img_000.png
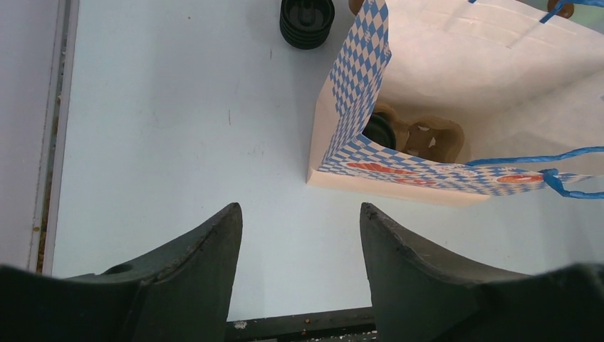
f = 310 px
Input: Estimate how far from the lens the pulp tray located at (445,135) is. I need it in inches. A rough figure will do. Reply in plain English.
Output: From where the picture was taken, the pulp tray located at (445,135) is about 19 in away.
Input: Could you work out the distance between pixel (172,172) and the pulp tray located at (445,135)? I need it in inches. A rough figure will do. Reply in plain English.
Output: The vector from pixel (172,172) to the pulp tray located at (445,135) has a length of 17 in.
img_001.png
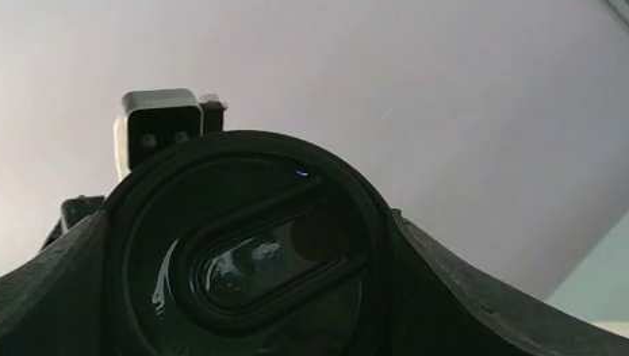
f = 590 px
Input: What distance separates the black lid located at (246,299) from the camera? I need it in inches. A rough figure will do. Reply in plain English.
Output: Seen from the camera, the black lid located at (246,299) lies at a depth of 6 in.
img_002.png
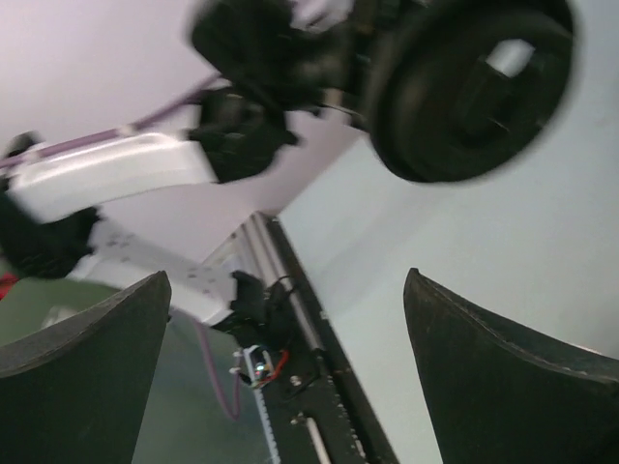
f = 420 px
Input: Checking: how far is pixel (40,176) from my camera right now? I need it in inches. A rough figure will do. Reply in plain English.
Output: In this image, the depth of pixel (40,176) is roughly 13 in.
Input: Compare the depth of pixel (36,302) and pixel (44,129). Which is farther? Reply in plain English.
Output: Between pixel (36,302) and pixel (44,129), the object deeper in the scene is pixel (36,302).
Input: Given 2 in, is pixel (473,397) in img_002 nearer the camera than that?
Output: No
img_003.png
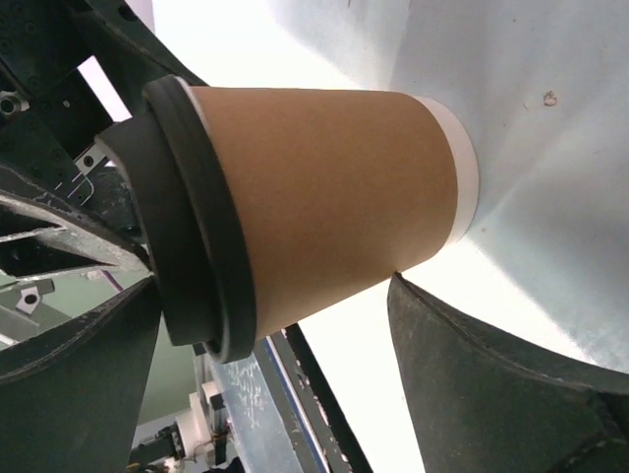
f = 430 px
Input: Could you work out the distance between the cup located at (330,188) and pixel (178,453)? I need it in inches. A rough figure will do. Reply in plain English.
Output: The distance from the cup located at (330,188) to pixel (178,453) is 43 in.
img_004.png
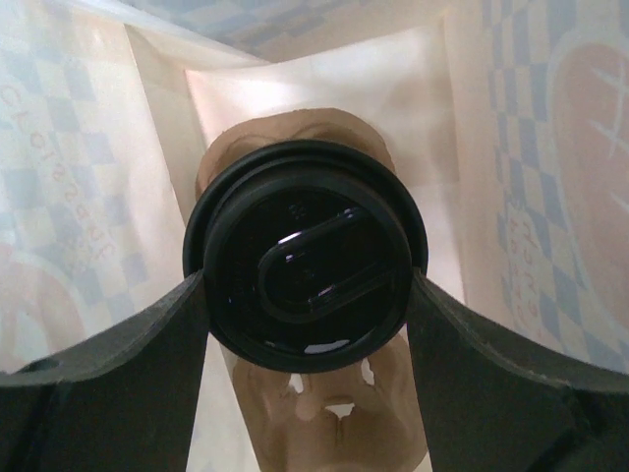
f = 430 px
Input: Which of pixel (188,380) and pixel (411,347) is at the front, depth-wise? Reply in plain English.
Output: In the comparison between pixel (188,380) and pixel (411,347), the closer to the camera is pixel (188,380).
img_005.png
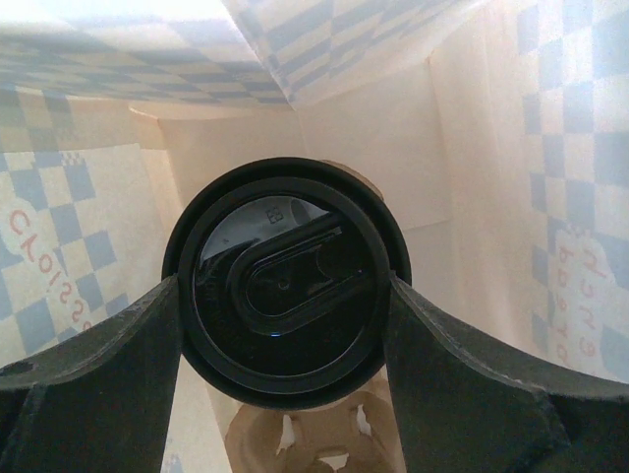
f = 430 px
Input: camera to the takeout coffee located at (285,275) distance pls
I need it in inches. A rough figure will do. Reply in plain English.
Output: The estimated depth of the takeout coffee located at (285,275) from the camera is 5 in.
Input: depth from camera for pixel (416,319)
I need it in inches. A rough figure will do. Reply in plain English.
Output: The estimated depth of pixel (416,319) from the camera is 4 in.
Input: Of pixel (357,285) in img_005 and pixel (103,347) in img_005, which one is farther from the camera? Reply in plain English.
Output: Of the pair pixel (103,347) in img_005 and pixel (357,285) in img_005, the one farther out is pixel (357,285) in img_005.
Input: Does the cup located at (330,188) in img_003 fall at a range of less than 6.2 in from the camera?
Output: Yes
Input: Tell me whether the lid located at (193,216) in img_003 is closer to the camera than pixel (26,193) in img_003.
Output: Yes
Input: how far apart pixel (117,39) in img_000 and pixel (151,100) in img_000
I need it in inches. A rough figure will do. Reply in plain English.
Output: The vector from pixel (117,39) in img_000 to pixel (151,100) in img_000 has a length of 5 in.
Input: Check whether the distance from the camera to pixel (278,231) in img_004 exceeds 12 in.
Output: No
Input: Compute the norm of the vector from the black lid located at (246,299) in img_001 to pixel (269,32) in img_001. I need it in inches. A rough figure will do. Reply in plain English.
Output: Measured in 3D, the distance from the black lid located at (246,299) in img_001 to pixel (269,32) in img_001 is 26 in.
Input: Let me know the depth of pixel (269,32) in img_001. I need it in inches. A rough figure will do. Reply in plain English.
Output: The scene depth at pixel (269,32) in img_001 is 30 in.
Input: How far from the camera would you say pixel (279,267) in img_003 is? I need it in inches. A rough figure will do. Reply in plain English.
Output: The z-distance from the camera to pixel (279,267) in img_003 is 4 in.
